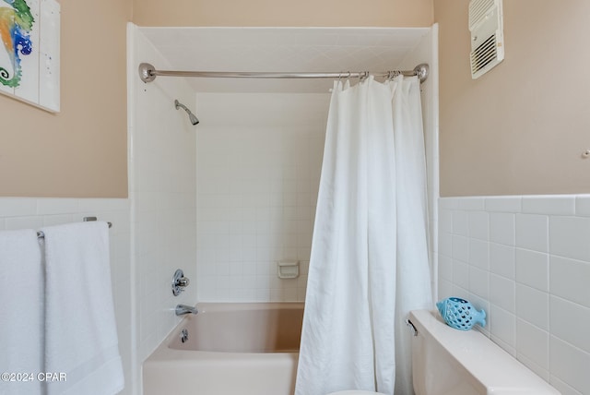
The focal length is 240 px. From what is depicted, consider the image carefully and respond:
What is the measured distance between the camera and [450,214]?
3.44ft

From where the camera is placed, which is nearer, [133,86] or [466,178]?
[466,178]

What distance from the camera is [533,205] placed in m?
0.67

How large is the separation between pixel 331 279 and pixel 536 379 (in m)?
0.68

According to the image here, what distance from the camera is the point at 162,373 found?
3.83ft

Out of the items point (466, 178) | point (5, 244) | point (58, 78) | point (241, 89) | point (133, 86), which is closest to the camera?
point (5, 244)

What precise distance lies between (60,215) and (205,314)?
1.35 meters

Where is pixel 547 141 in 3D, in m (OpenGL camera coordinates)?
(0.70, 0.15, -0.65)

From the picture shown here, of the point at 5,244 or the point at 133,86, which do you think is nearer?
the point at 5,244

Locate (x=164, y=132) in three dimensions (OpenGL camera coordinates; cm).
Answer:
(-79, 39, -143)

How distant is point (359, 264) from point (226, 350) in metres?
1.41

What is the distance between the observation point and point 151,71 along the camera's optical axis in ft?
3.93

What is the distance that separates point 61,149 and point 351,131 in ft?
3.77

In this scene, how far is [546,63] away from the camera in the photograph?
25.7 inches

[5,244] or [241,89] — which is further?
[241,89]

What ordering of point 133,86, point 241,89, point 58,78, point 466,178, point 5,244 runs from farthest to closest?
point 241,89 → point 133,86 → point 466,178 → point 58,78 → point 5,244

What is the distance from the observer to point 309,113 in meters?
1.96

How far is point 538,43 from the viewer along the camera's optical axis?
0.67m

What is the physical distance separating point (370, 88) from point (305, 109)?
877mm

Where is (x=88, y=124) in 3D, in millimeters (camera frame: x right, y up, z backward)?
(-793, 282, -910)

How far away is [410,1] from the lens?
1.16 m

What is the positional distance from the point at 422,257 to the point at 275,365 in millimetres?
896

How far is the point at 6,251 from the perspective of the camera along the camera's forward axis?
1.80ft
